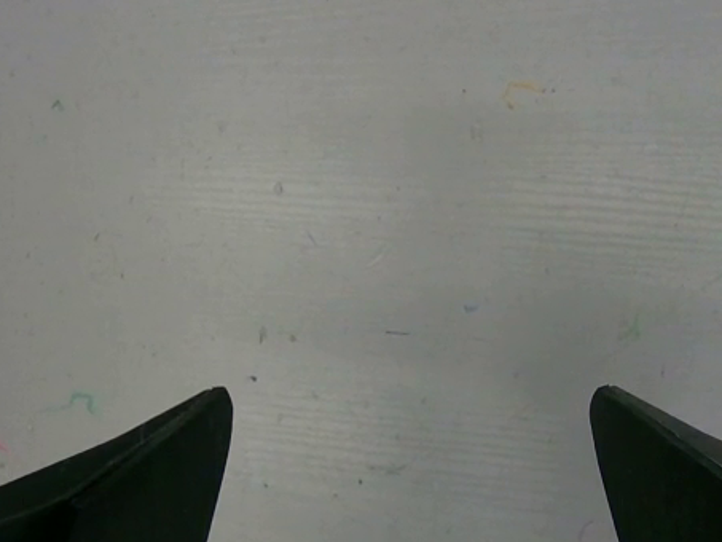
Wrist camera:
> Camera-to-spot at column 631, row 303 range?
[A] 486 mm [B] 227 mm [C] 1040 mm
[B] 227 mm
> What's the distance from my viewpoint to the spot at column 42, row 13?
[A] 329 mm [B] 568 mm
[A] 329 mm
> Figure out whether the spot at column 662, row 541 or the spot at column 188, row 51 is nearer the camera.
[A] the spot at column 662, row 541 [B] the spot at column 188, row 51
[A] the spot at column 662, row 541
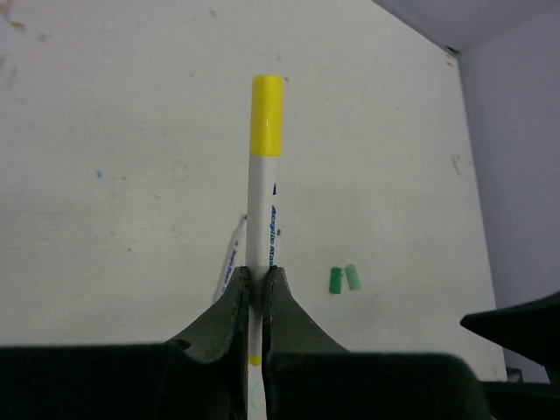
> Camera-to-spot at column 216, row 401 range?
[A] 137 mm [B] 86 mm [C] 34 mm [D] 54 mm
[D] 54 mm
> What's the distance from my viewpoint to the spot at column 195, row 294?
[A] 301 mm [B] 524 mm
[A] 301 mm
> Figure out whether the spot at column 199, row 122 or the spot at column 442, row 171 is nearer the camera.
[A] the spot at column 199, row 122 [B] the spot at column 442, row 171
[A] the spot at column 199, row 122
